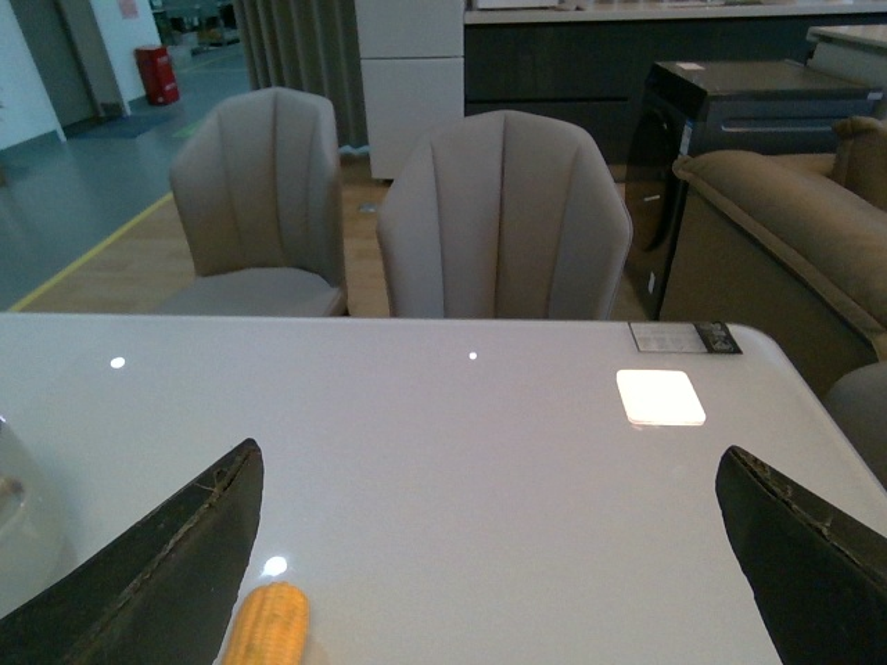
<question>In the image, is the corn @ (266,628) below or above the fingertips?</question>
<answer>In the image, the corn @ (266,628) is below the fingertips.</answer>
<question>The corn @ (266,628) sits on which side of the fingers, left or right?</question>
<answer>left</answer>
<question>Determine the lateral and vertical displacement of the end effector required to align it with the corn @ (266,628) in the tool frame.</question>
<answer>The gripper should go 12.9cm left and 28.6cm down.</answer>
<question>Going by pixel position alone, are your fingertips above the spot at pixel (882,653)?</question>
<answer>Yes.</answer>
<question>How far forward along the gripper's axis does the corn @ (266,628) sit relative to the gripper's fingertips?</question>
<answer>Around 14.7cm forward.</answer>
